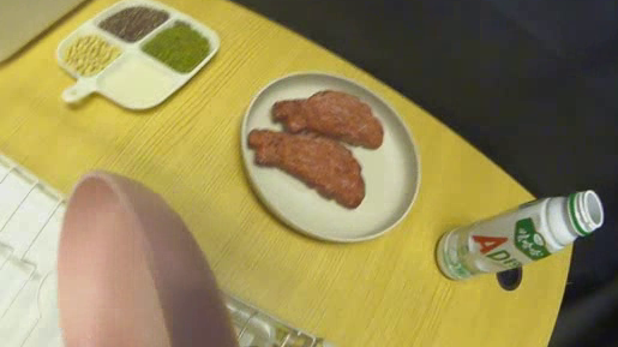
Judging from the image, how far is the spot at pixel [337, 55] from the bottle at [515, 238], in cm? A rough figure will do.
I get 37cm.
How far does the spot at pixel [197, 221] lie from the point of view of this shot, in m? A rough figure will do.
Depth: 0.34m.
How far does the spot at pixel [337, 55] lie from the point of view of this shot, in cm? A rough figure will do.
I'd say 54cm.
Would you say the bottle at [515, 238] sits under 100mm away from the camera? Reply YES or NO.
NO
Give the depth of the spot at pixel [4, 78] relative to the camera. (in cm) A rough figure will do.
33cm or so.
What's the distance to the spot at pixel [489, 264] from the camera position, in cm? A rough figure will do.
34cm.
